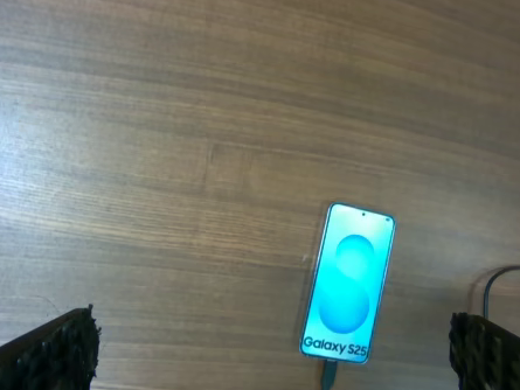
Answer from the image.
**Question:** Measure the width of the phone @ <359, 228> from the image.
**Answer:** 0.070 m

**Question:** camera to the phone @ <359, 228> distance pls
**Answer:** 0.369 m

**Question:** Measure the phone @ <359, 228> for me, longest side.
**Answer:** 0.146 m

